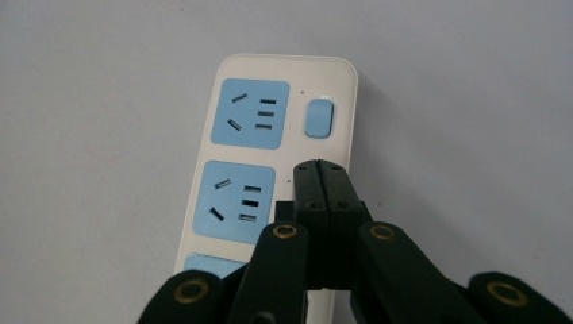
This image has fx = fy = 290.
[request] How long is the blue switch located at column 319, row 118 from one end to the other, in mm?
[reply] About 18mm.
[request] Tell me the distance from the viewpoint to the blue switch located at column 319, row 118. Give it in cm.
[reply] About 13.2cm.
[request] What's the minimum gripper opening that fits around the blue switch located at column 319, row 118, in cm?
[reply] About 1.1cm.
